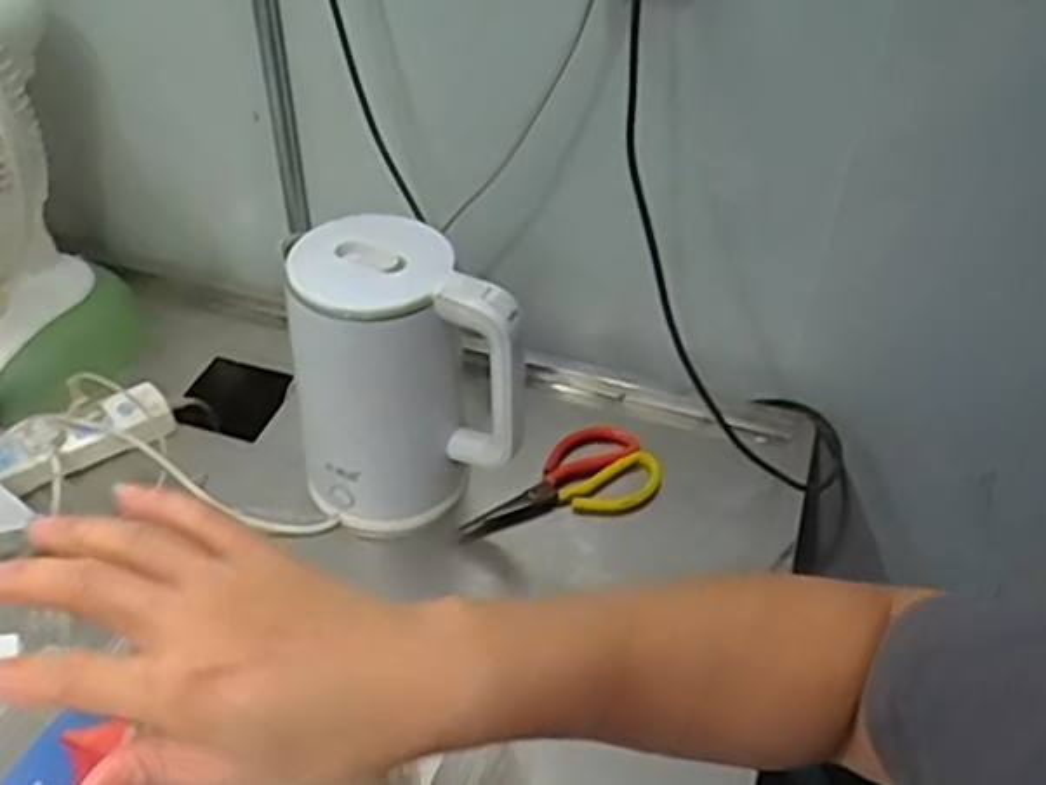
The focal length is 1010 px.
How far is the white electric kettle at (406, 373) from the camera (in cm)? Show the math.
Endpoints: (400, 216), (400, 532)
Real size ≈ 25.3 cm
Size in the image = 532 - 216 = 316 px
Distance = focal length · real size / size in the image = 1010 · 25.3 / 316 = 80.9 cm
